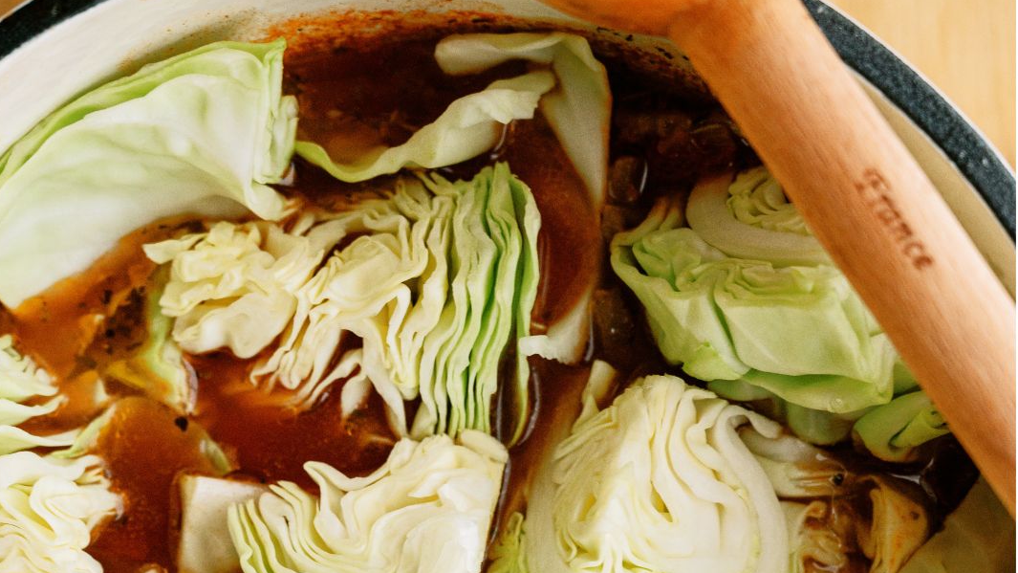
Width of the chopped cabbage at 374,299 greater than 7.3cm? -> no
longest dimension the chopped cabbage at 374,299
Answer in centimeters. -> 7.8cm
What distance is the chopped cabbage at 374,299 from the camera at (centimeters)? -> 38.8cm
